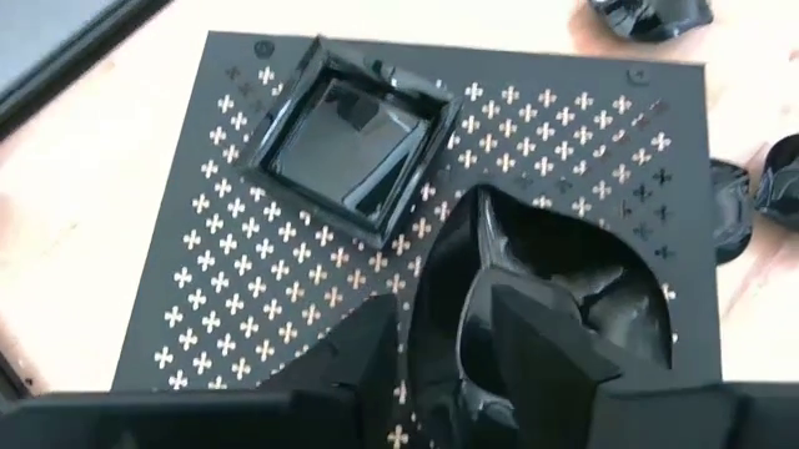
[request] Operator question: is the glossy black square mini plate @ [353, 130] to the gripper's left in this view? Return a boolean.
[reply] True
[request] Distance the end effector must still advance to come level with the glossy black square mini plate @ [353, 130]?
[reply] Approx. 61 millimetres.
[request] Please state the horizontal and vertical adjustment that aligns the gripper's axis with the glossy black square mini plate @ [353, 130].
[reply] Left 29 millimetres, up 38 millimetres.
